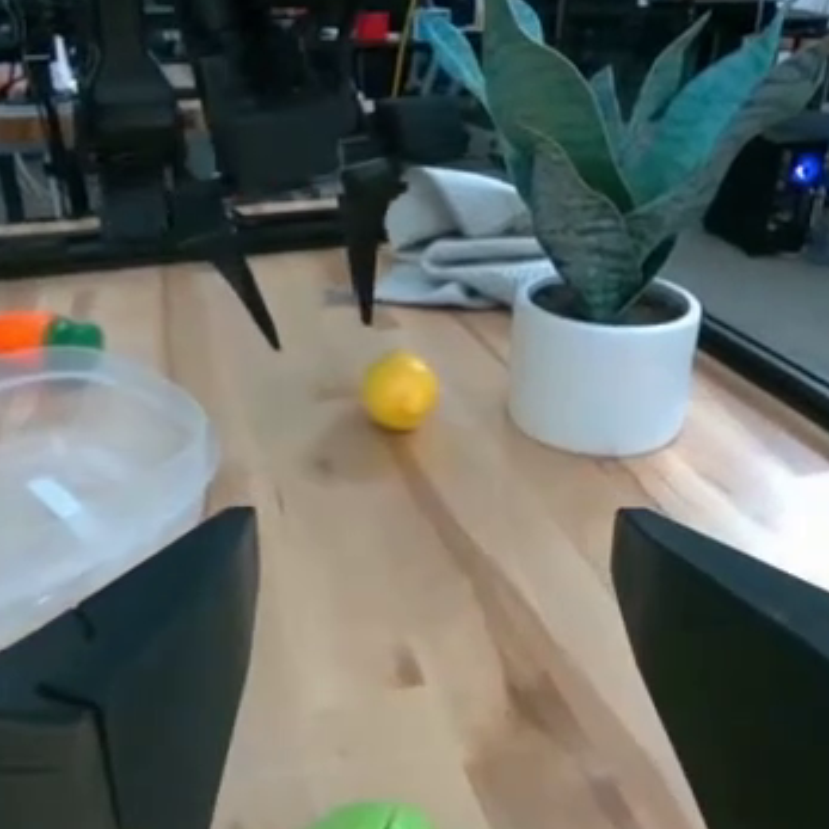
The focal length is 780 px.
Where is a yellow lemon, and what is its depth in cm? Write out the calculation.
Position in the image: (400, 390)
Edge pixels: (382, 425), (416, 357)
Size in pixels = sqrt((416 - 382)**2 + (425 - 357)**2) = 76 px
True size ~ 4.2 cm
Depth = focal length * true size / size in pixels = 780 * 4.2 / 76 = 43.1 cm
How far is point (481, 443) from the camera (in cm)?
43.1
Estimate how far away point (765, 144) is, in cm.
307.5
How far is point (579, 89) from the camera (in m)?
0.335
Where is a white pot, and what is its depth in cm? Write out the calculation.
Position in the image: (596, 373)
Edge pixels: (510, 367), (691, 367)
Size in pixels = 691 - 510 = 181 px
True size ~ 9.5 cm
Depth = focal length * true size / size in pixels = 780 * 9.5 / 181 = 40.9 cm
